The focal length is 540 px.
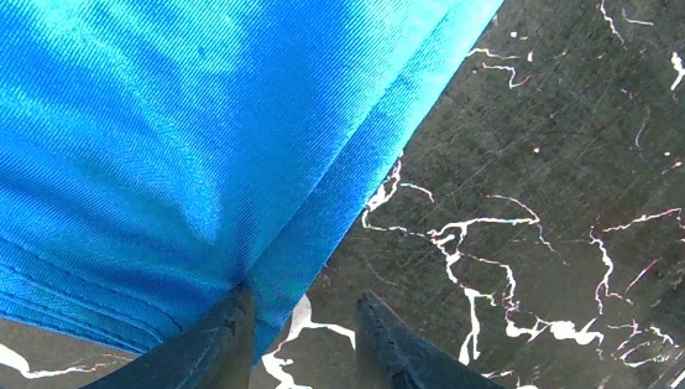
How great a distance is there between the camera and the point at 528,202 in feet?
0.575

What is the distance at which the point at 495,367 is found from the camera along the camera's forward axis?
0.207 m

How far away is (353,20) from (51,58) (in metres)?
0.062

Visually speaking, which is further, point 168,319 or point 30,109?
point 168,319

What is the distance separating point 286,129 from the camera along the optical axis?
12.4 cm

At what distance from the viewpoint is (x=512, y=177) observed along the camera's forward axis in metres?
0.167

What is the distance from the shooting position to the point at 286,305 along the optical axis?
0.492 ft

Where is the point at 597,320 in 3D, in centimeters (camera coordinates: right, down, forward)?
(10.4, 5.1, 22.0)

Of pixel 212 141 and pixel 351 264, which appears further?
pixel 351 264

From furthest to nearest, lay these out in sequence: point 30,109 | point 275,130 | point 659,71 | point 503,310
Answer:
point 503,310 → point 659,71 → point 275,130 → point 30,109

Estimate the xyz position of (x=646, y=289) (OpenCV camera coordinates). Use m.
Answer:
(0.125, 0.039, 0.224)

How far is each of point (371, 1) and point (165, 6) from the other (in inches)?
1.71

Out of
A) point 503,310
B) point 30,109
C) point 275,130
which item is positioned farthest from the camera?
point 503,310

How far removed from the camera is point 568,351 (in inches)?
8.76

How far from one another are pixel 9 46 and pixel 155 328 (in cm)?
7.5

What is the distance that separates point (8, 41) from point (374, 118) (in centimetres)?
7.9

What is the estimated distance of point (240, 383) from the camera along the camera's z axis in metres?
0.121

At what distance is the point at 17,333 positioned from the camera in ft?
0.410

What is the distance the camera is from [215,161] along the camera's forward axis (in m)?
0.121

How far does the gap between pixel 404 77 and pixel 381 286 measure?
6.6cm

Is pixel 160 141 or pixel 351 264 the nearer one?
pixel 160 141

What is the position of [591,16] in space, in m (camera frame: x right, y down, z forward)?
(0.068, -0.048, 0.153)

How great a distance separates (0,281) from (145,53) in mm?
61
